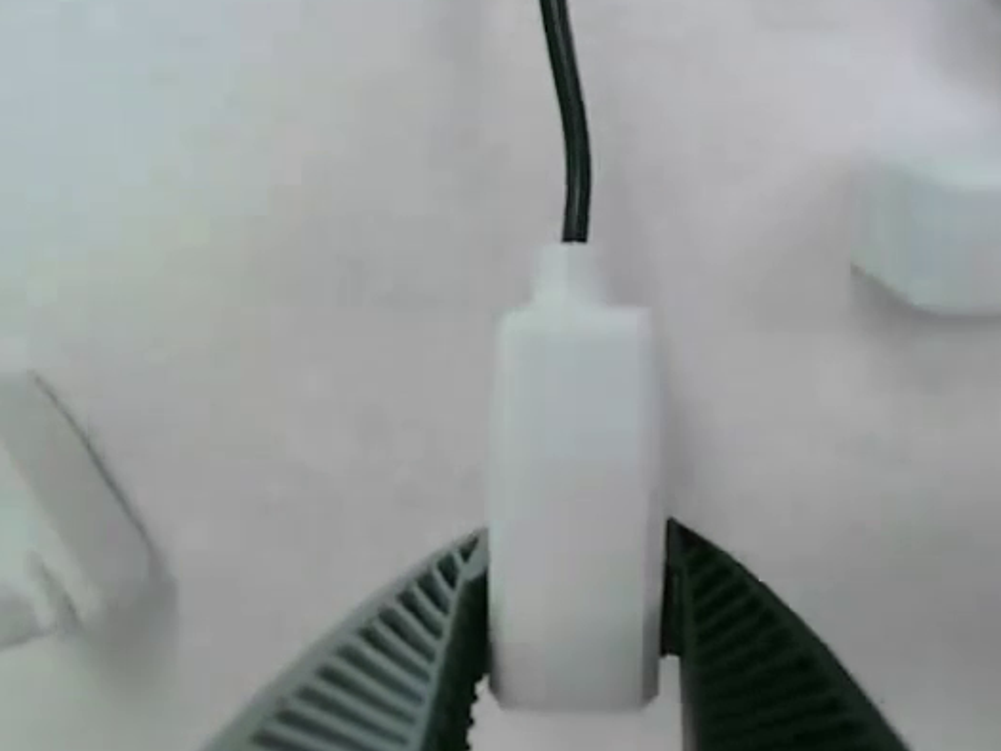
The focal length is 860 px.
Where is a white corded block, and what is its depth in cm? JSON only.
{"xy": [578, 517], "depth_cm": 10.7}
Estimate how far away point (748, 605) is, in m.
0.11
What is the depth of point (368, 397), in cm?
16.8
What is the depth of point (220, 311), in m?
0.16
